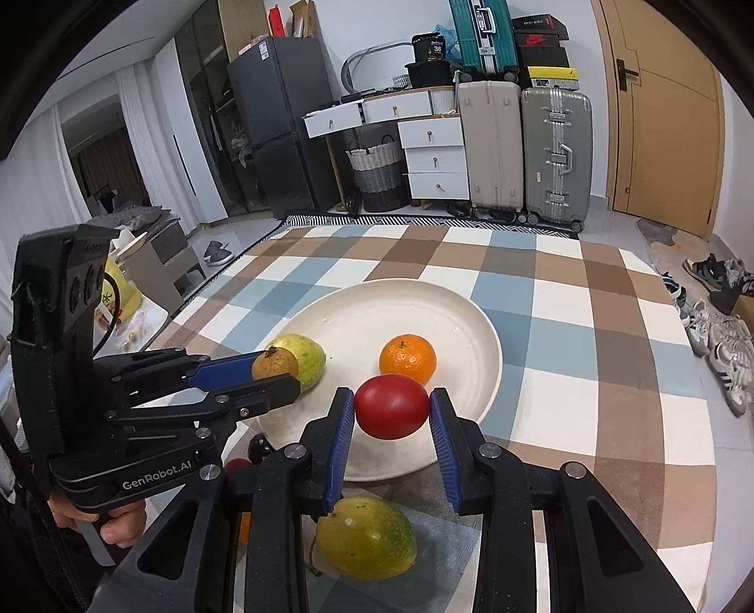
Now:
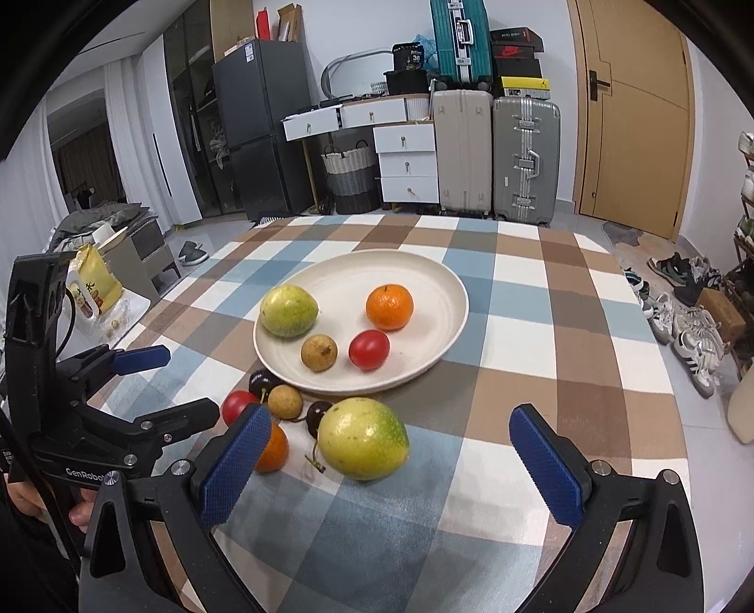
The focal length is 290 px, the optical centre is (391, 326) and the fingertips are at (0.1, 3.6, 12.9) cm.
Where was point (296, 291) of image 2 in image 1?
[300, 343]
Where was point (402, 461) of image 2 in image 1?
[407, 571]
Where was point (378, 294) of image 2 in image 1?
[393, 350]
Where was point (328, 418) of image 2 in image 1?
[325, 524]
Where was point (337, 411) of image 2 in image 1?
[335, 518]
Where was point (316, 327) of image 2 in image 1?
[325, 378]
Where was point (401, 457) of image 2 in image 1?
[405, 568]
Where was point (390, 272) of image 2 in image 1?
[411, 306]
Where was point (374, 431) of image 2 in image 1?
[375, 544]
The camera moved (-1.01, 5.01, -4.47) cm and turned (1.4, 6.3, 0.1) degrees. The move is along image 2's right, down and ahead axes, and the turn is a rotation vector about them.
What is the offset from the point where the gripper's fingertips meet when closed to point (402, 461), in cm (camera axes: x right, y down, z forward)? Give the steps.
Same point in image 1: (407, 571)
Lens distortion: too large to triangulate
Depth by eye ≈ 15.5 cm
Right of the camera ≈ 0.7 cm
Down from the camera ≈ 7.8 cm
From the fingertips = (right, down, depth) − fingertips = (0.7, 7.8, 15.5) − (0.1, 3.6, 12.9) = (0.6, 4.2, 2.6) cm
Would closing now pinch that exact spot? no
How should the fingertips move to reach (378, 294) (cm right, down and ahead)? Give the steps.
Same point in image 1: (393, 350)
Lens distortion: small
Without the rotation = (393, 350) rotated by (-1.4, -6.3, -0.1) degrees = (361, 357)
Disparity in y = 357 − 294 = 63 px
Pixels from centre = 357 − 326 = 31 px
Depth = (focal length × move down − pixels from centre × move ahead) ÷ disparity = (290 × 5.01 − 31 × (-4.47)) ÷ 63 = (1452.9 − (-138.57)) ÷ 63 = 1591.47 ÷ 63 = 25.3 cm
Right of the camera = (x − centre x) × depth ÷ focal length = (378 − 391) × 25.3 ÷ 290 = -1.1 cm
Down from the camera = (y − centre y) × depth ÷ focal length = (294 − 326) × 25.3 ÷ 290 = -2.8 cm
From the fingertips = (right, down, depth) − fingertips = (-1.1, -2.8, 25.3) − (0.1, 3.6, 12.9) = (-1.2, -6.4, 12.4) cm
Would closing now pinch that exact spot? no
